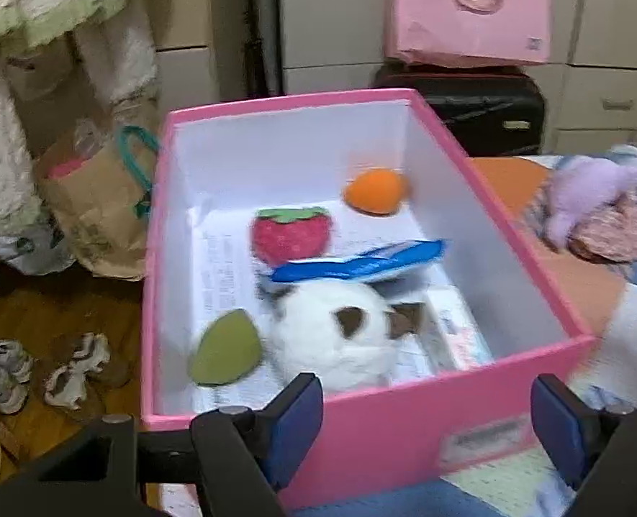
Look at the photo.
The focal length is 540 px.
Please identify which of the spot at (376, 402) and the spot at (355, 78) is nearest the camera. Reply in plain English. Depth-wise, of the spot at (376, 402) and the spot at (355, 78), the nearer is the spot at (376, 402).
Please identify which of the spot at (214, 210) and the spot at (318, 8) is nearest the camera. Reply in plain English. Depth-wise, of the spot at (214, 210) and the spot at (318, 8), the nearer is the spot at (214, 210).
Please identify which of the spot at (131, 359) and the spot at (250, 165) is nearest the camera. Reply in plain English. Depth-wise, of the spot at (131, 359) and the spot at (250, 165), the nearer is the spot at (250, 165).
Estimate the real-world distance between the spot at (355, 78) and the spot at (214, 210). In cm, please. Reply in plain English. A string stretched from the spot at (355, 78) to the spot at (214, 210) would measure 78.5 centimeters.
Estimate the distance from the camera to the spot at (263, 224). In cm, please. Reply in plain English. The depth of the spot at (263, 224) is 41.1 centimeters.
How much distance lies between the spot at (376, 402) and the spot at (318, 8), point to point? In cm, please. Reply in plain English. The vector from the spot at (376, 402) to the spot at (318, 8) has a length of 101.2 centimeters.
